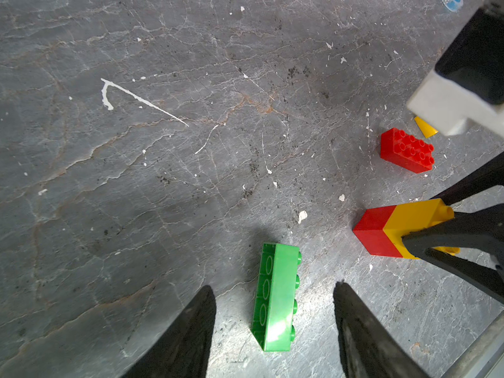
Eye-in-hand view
The end effector points straight at the wider red studded brick at (x=405, y=150) after shifting 153 mm right and 6 mm up.
Aligning the claw with the long green lego brick at (x=273, y=329) in the tool frame takes 1 mm left and 57 mm down.
The approach depth from the fingertips to the long green lego brick at (x=273, y=329) is about 20 mm.
The fingertips would draw even with the wider red studded brick at (x=405, y=150) after a forward move of 175 mm.
